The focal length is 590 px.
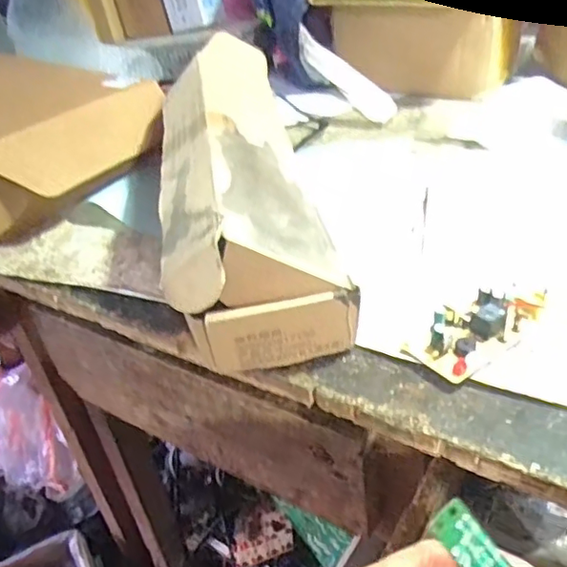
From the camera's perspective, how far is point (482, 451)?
0.332m

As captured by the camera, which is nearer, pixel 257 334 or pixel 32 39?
pixel 257 334

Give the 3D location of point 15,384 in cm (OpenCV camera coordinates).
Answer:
(-54.3, 20.4, 120.5)

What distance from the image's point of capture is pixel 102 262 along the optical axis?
0.548 metres

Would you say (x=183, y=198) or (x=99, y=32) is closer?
(x=183, y=198)

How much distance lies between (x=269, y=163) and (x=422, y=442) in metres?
0.246

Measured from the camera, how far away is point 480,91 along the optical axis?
27.75 inches

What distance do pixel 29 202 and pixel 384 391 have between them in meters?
0.405

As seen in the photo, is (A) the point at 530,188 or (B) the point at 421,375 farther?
(A) the point at 530,188

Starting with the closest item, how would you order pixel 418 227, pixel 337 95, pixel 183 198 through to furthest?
pixel 183 198, pixel 418 227, pixel 337 95

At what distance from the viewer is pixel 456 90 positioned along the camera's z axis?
0.714 m

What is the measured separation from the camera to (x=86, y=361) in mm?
619

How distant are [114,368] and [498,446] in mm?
385

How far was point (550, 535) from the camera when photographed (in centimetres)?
41.7

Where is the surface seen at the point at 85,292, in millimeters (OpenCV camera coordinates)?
(-170, 8, 510)

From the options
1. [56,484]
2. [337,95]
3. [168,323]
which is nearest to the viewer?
[168,323]

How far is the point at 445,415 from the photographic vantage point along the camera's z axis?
0.355 m

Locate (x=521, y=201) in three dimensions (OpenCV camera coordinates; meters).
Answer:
(0.221, -0.076, 0.551)

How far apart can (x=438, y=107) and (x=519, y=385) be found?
0.442 m

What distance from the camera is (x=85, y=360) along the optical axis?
24.34 inches

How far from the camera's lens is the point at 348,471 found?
0.467 metres

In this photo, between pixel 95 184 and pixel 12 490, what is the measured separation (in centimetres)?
82.5

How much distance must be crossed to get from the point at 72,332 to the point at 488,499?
0.416m
